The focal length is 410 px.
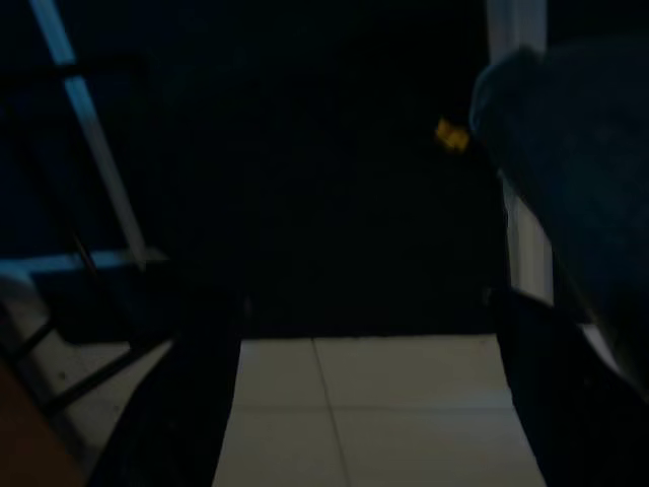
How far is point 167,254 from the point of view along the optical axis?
0.728m

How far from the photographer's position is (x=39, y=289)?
0.790 m

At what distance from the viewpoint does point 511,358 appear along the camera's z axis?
8.9 centimetres

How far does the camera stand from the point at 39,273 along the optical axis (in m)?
0.772

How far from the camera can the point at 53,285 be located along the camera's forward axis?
78.4cm
